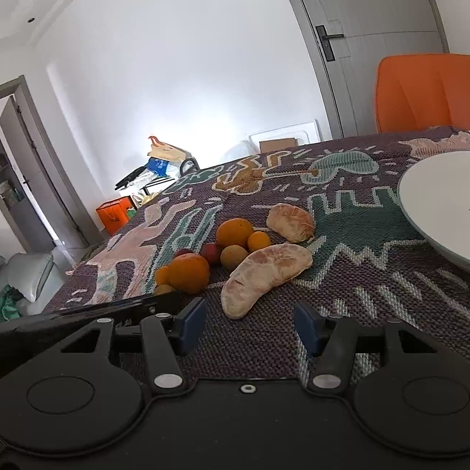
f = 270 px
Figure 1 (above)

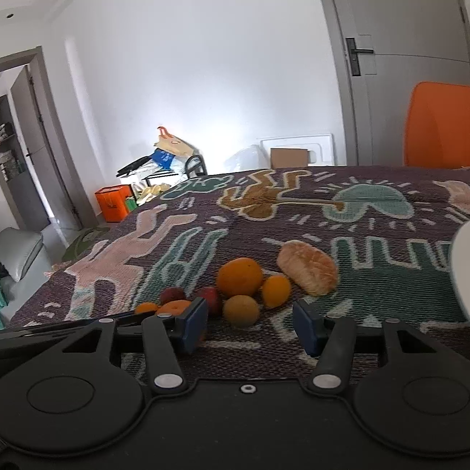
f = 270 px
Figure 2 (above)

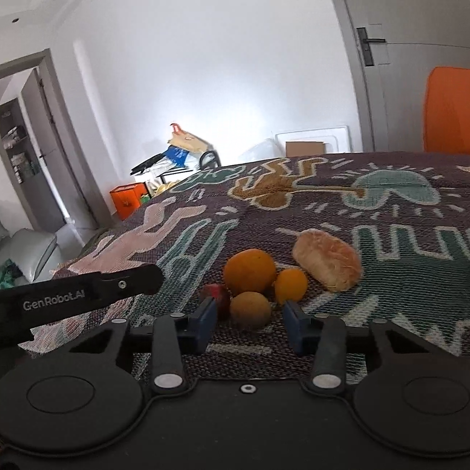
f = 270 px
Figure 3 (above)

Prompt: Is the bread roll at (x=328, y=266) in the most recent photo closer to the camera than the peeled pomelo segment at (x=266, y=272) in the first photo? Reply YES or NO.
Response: YES.

